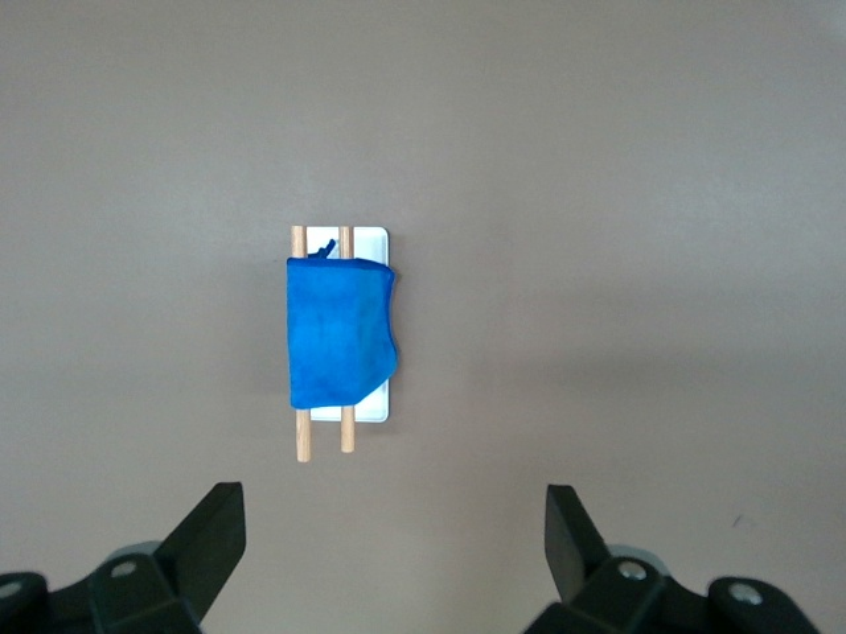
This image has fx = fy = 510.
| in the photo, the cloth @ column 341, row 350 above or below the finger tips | above |
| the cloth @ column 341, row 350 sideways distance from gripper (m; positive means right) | -0.078 |
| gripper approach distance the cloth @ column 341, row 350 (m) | 0.364 |
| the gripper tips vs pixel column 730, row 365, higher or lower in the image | lower |
